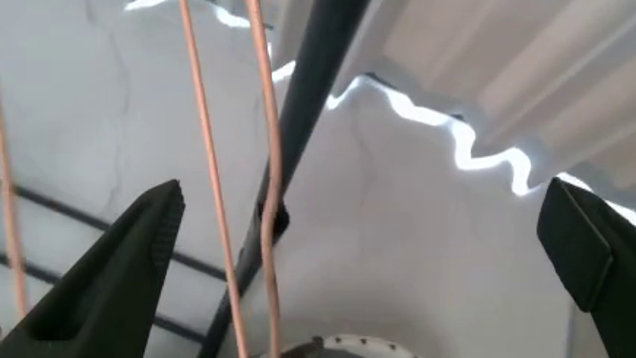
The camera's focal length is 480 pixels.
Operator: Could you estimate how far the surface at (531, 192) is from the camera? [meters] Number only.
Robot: 1.356
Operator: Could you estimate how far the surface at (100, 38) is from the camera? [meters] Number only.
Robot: 1.216
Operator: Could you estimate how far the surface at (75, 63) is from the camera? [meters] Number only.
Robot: 1.177
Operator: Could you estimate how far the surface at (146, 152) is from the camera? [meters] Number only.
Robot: 1.137
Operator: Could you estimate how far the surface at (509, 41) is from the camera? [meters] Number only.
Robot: 1.032
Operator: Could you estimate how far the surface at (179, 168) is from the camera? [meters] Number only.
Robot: 1.140
